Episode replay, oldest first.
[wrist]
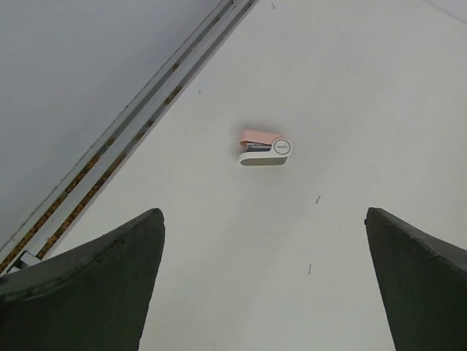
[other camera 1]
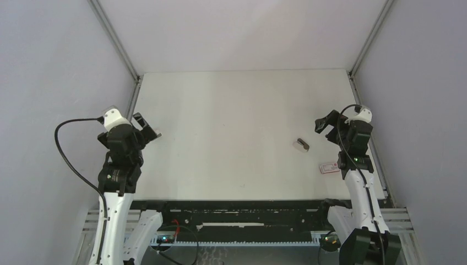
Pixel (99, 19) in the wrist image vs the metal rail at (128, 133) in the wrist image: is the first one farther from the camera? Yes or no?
no

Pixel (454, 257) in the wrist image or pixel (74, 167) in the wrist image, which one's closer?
pixel (454, 257) in the wrist image

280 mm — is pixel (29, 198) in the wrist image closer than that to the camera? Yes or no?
no

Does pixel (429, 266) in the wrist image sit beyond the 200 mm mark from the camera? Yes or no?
no

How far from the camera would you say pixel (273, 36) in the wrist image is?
approx. 508 mm

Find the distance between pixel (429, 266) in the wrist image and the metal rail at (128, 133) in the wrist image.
approx. 415 mm

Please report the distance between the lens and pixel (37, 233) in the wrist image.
approx. 403 mm

